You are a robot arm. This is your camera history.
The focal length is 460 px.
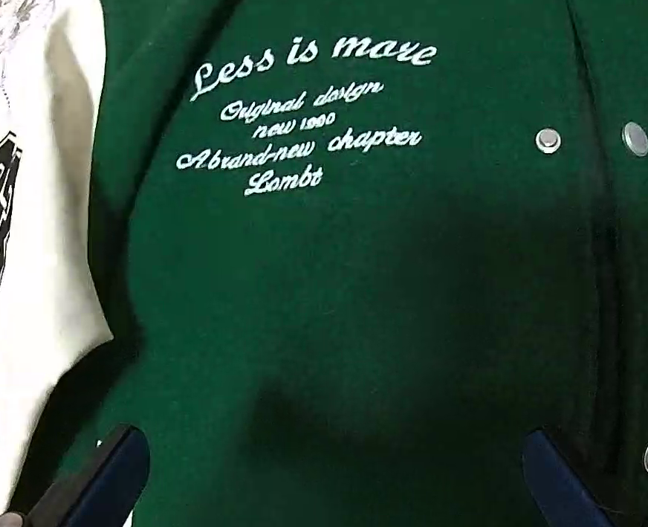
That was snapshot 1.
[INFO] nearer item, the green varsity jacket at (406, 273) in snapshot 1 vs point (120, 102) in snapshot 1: The green varsity jacket at (406, 273) in snapshot 1.
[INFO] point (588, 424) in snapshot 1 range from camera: 110 millimetres.
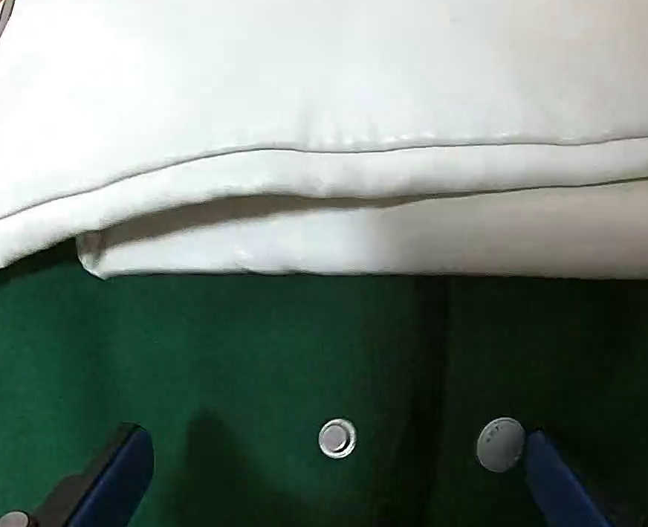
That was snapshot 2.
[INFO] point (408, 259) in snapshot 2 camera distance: 106 millimetres.
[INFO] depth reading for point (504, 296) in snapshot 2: 115 millimetres.
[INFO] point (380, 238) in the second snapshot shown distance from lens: 105 millimetres.
